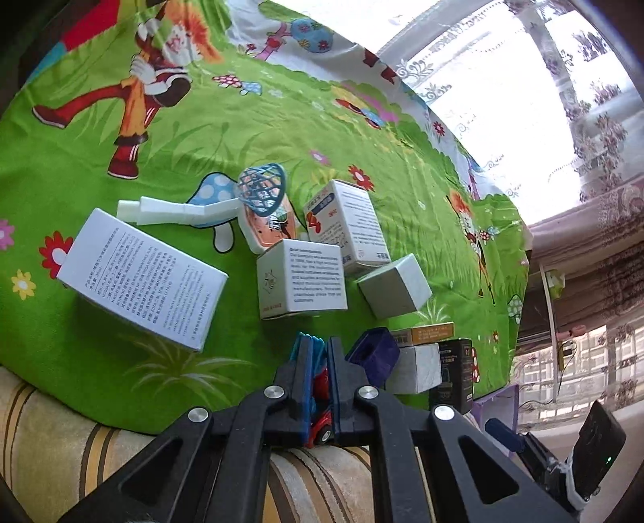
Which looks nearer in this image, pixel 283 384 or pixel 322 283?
pixel 283 384

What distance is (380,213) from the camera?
267mm

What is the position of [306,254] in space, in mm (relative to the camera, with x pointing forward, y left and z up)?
(137, 6, 13)

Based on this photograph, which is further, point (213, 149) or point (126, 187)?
point (213, 149)

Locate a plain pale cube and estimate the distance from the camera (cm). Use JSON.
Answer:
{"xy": [394, 286], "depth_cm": 18.6}

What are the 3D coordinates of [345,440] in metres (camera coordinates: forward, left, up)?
(0.060, -0.008, -0.046)

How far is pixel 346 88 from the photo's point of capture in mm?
362

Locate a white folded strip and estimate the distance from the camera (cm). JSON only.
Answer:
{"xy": [173, 211], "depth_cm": 13.0}

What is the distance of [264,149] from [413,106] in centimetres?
46.0

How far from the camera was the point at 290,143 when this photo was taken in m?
0.22

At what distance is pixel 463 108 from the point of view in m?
0.48

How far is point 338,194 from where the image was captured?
17.0 centimetres

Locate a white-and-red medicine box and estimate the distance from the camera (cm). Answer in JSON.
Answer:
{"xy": [345, 225], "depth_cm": 16.3}

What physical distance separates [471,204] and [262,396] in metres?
0.65

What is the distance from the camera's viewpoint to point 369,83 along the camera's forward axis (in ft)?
1.29

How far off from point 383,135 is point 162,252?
1.281 ft

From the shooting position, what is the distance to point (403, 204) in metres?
0.31

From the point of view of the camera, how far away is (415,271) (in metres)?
0.19

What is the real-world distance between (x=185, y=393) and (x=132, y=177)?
5.85 inches

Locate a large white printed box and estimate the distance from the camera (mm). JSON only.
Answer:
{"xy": [141, 277], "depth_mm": 93}

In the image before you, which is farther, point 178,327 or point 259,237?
point 259,237
